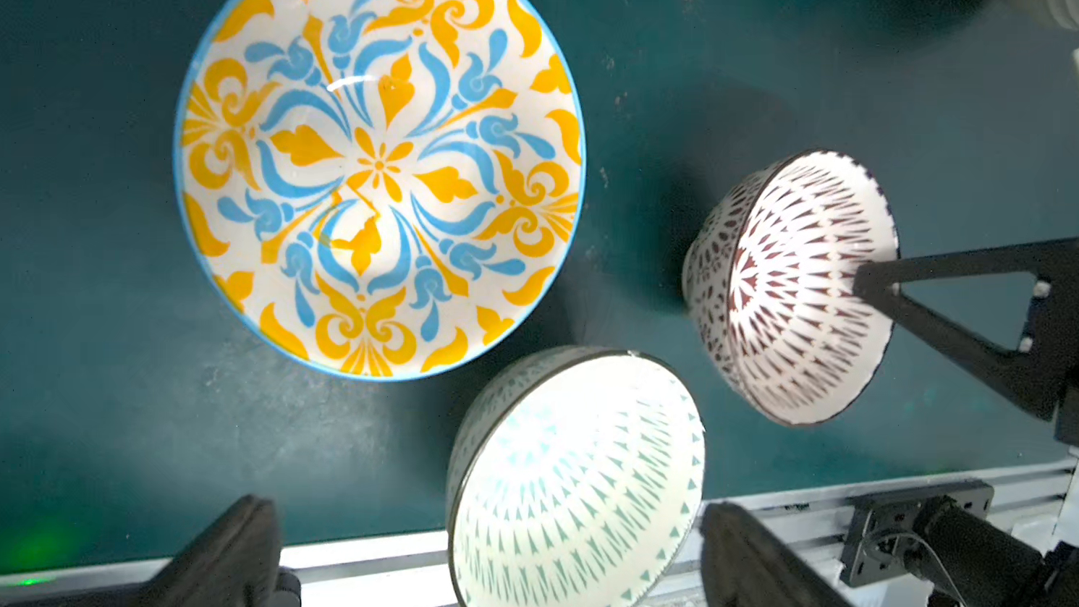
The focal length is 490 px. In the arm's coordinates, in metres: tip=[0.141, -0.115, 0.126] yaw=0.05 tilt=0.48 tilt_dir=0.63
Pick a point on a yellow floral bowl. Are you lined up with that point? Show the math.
Yellow floral bowl: pixel (378, 129)
Going straight down, the gripper lands at: (410, 384)
Gap right in the picture ≈ 0.002 m
Gap up in the picture ≈ 0.073 m
Picture right, in the arm's axes = (cos(yaw), sin(yaw)) = (cos(0.05), sin(0.05)) = (0.999, 0.050)
Picture up, in the arm's axes = (-sin(yaw), cos(yaw)) = (-0.050, 0.999)
Move = gap right · picture right + gap up · picture up = 0.002 · (0.999, 0.050) + 0.073 · (-0.050, 0.999) = (-0.002, 0.073) m
Target = tip + move = (0.141, -0.115) + (-0.002, 0.073) = (0.139, -0.042) m
Length of the move = √((-0.002)² + 0.073²) = 0.073 m
Lined up (within 0.02 m)? 0.073 ≥ 0.02, so no
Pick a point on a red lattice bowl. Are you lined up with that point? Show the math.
Red lattice bowl: pixel (794, 337)
Going straight down, the gripper lands at: (410, 384)
Gap right in the picture ≈ 0.203 m
Gap up in the picture ≈ -0.023 m, ignoring height (the point only appears above the landing spot because of the viewpoint)
Picture right, in the arm's axes = (cos(yaw), sin(yaw)) = (cos(0.05), sin(0.05)) = (0.999, 0.050)
Picture up, in the arm's axes = (-sin(yaw), cos(yaw)) = (-0.050, 0.999)
Move = gap right · picture right + gap up · picture up = 0.203 · (0.999, 0.050) + (-0.023) · (-0.050, 0.999) = (0.204, -0.013) m
Target = tip + move = (0.141, -0.115) + (0.204, -0.013) = (0.345, -0.128) m
Length of the move = √(0.204² + (-0.013)²) = 0.204 m
Lined up (within 0.02 m)? 0.204 ≥ 0.02, so no
